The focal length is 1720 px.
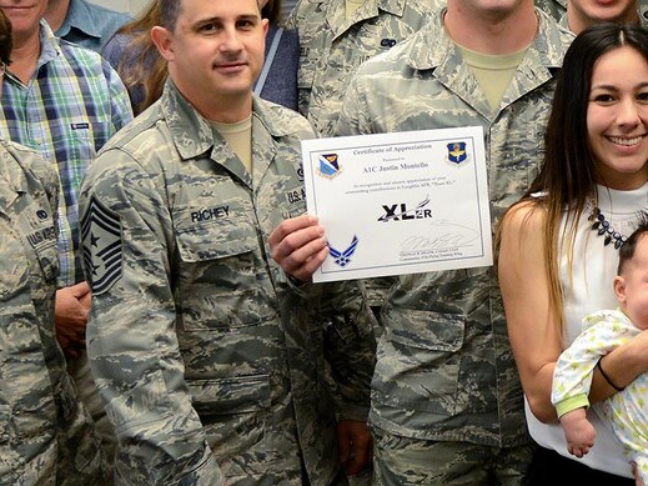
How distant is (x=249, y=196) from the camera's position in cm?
296

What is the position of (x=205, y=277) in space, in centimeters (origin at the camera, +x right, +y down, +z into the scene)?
(-20, 6, 296)

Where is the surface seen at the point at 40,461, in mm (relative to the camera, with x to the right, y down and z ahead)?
(-477, 371, 2993)

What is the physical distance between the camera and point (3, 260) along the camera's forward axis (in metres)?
2.95

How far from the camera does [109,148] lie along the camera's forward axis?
2.97 meters

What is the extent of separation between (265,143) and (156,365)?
0.45 meters

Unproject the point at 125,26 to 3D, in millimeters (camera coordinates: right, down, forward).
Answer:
(-473, -521, 4228)

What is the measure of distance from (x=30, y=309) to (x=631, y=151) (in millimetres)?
1068

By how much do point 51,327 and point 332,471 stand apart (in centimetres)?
55

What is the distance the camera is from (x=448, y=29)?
301cm

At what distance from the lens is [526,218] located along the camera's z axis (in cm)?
269

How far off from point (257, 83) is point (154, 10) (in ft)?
1.29

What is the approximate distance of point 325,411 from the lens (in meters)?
3.10

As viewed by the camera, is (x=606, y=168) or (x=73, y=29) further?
(x=73, y=29)

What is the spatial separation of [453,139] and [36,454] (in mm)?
894

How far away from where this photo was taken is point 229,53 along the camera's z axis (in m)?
2.92

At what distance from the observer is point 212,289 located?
296 cm

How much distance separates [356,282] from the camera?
122 inches

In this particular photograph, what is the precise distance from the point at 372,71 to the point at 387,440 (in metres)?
0.65

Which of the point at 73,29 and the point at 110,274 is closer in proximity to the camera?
the point at 110,274
